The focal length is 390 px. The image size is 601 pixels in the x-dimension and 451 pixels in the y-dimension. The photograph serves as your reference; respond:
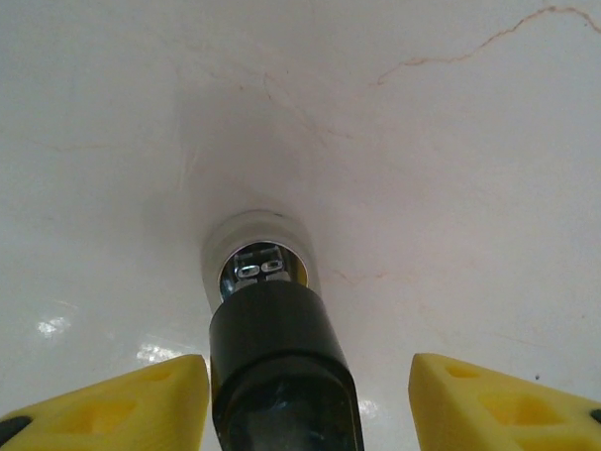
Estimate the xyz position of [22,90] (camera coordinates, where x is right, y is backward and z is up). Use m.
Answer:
(-0.076, -0.105, 0.037)

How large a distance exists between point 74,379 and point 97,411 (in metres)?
0.07

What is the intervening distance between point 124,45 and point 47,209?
52mm

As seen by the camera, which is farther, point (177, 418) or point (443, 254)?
point (443, 254)

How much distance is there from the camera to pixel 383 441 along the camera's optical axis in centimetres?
15.7

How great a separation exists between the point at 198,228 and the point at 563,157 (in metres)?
0.13

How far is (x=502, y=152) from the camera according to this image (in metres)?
0.14

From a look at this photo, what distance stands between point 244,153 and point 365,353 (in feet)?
0.28

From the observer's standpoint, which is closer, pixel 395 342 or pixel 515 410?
pixel 515 410

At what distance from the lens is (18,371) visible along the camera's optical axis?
124 millimetres

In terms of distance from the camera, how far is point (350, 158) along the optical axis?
126mm

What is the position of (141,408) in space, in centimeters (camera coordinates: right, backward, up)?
(-2.8, -6.7, -3.2)

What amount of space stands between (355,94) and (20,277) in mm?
117

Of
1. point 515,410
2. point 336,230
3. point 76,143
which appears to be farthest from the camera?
point 336,230

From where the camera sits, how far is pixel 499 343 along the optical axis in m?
0.16

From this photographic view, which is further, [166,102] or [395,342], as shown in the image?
[395,342]

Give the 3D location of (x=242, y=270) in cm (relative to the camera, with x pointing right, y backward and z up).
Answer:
(-1.7, -11.6, -1.3)

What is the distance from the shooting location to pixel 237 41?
0.368 feet

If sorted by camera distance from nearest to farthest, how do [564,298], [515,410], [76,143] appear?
[515,410] → [76,143] → [564,298]

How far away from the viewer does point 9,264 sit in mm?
115

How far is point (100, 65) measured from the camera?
0.352 feet

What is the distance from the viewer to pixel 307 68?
117 mm

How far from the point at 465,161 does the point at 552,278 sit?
2.52 inches
